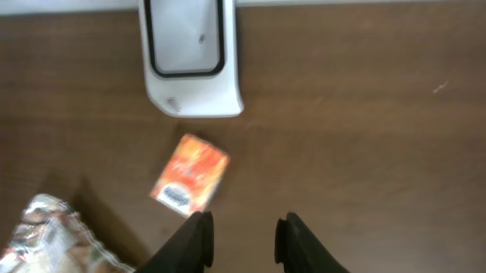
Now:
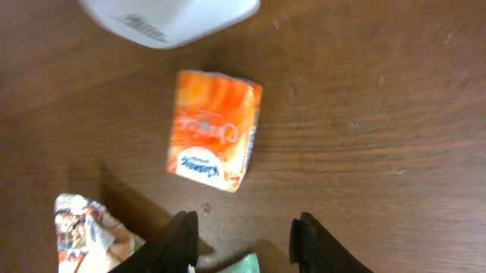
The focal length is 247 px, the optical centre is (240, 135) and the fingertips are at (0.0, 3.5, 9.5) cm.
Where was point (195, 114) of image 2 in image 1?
[186, 162]
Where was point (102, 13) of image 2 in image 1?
[156, 92]
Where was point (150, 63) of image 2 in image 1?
[160, 120]
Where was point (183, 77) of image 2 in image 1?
[186, 137]
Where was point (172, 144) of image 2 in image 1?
[163, 177]
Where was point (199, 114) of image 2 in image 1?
[188, 163]
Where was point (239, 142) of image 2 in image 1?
[207, 187]
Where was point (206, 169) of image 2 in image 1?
[180, 199]
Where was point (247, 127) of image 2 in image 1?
[215, 179]
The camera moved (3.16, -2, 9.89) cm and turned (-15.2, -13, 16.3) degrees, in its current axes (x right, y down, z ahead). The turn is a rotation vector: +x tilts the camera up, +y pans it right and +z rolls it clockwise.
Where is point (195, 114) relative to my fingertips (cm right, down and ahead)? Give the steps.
Same point in image 1: (186, 162)
Lens distortion: small
With the camera's turn undone = (186, 162) rotated by (15.2, 13, -16.3) degrees = (243, 103)
Shift in x = 243 - 195 = 48 px
Pixels from centre = 243 - 240 = 3 px
Depth = (focal length * move right - pixels from centre * move ahead) / shift = (247 * 3.16 - 3 * 9.89) / 48 = (780.52 - 29.67) / 48 = 750.85 / 48 = 15.6 cm
Right of the camera = (x - centre x) * depth / focal length = (195 - 240) * 15.6 / 247 = -2.8 cm
Down from the camera = (y - centre y) * depth / focal length = (114 - 135) * 15.6 / 247 = -1.3 cm
Offset = (right, down, depth) - fingertips = (-2.8, -1.3, 15.6) - (0.0, 3.5, 9.5) = (-2.8, -4.8, 6.1) cm
Between the fingers? no
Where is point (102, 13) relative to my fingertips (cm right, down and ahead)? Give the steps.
Same point in image 1: (156, 92)
Lens distortion: small
With the camera's turn undone = (156, 92) rotated by (15.2, 13, -16.3) degrees = (193, 44)
Shift in x = 193 - 102 = 91 px
Pixels from centre = 193 - 240 = -47 px
Depth = (focal length * move right - pixels from centre * move ahead) / shift = (247 * 3.16 - (-47) * 9.89) / 91 = (780.52 - (-464.83)) / 91 = 1245.35 / 91 = 13.7 cm
Right of the camera = (x - centre x) * depth / focal length = (102 - 240) * 13.7 / 247 = -7.7 cm
Down from the camera = (y - centre y) * depth / focal length = (13 - 135) * 13.7 / 247 = -6.8 cm
Offset = (right, down, depth) - fingertips = (-7.7, -6.8, 13.7) - (0.0, 3.5, 9.5) = (-7.7, -10.3, 4.2) cm
Between the fingers? no
